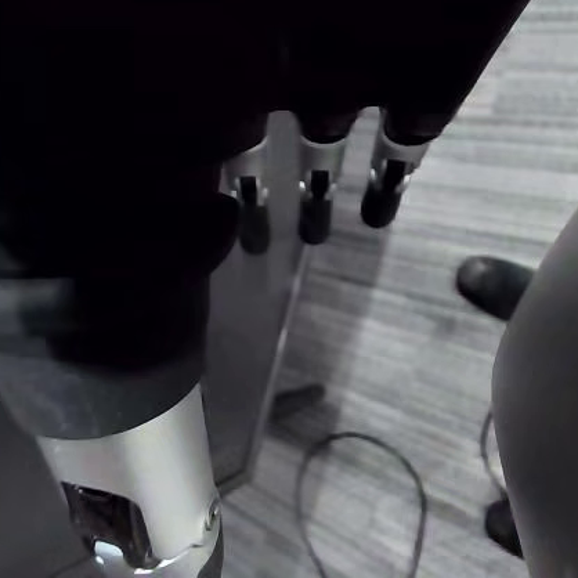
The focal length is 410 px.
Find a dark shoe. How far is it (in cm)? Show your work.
Position in the image: (494, 284)
Edges: (478, 307), (502, 260)
Span in the image = √((502 − 478)² + (307 − 260)²) = 53 px
True span ≈ 6.8 cm
Distance from the camera = focal length × true span / span in the image = 410 × 6.8 / 53 = 52.6 cm
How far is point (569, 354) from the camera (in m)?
0.131
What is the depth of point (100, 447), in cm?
8.8
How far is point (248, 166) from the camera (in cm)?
17.0
